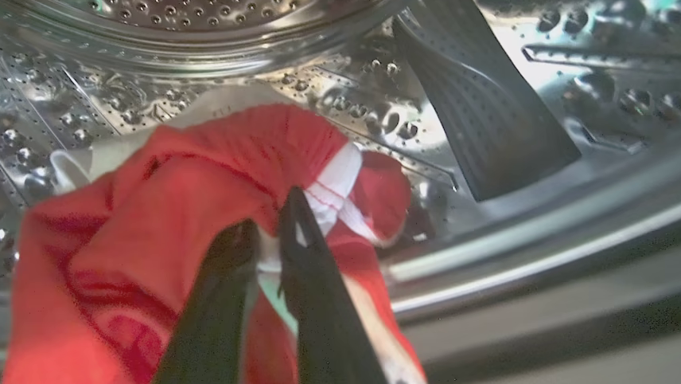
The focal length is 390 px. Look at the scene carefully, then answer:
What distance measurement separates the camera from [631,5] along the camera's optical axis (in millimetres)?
218

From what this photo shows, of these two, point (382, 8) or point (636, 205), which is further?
point (382, 8)

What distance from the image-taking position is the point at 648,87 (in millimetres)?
208

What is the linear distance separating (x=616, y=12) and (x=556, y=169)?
0.308ft

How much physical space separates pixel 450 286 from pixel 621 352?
0.051 metres

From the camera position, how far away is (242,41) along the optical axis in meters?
0.336

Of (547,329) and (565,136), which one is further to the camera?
(565,136)

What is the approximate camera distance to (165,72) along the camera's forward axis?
1.033 ft

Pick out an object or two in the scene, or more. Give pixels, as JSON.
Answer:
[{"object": "clothes", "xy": [149, 217]}]

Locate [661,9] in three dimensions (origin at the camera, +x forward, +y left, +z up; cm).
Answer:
(20.9, -16.6, 9.4)

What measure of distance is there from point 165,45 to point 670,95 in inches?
13.56

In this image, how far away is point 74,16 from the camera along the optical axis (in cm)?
27.9

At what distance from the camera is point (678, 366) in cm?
11.1

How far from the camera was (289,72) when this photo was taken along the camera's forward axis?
341 millimetres

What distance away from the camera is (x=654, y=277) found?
0.122 metres

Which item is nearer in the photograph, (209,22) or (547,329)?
(547,329)

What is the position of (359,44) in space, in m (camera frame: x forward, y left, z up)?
(0.336, -0.017, 0.129)

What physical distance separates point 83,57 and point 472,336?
33.1 centimetres
